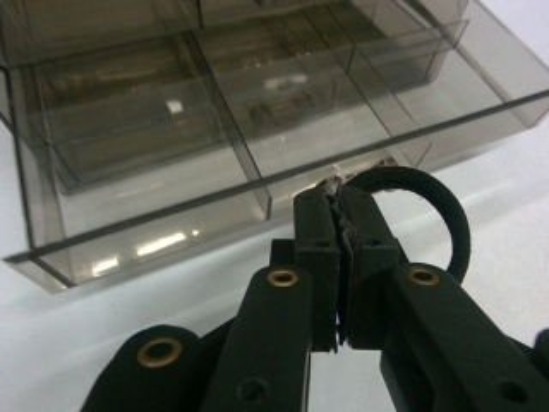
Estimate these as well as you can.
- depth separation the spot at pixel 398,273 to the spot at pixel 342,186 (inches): 1.3
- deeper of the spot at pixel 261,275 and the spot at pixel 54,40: spot at pixel 54,40
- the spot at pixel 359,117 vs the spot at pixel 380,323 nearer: spot at pixel 380,323
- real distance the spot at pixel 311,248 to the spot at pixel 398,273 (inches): 0.7
